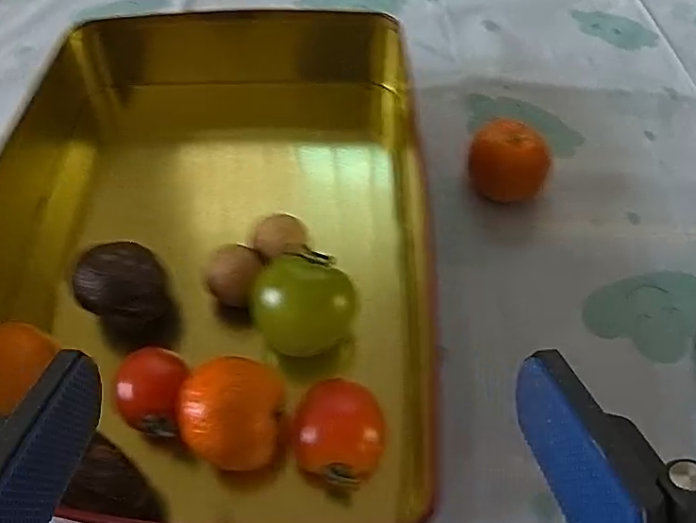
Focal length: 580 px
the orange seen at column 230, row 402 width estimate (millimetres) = 32
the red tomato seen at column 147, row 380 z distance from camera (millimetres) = 185
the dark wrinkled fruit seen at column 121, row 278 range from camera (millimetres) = 210
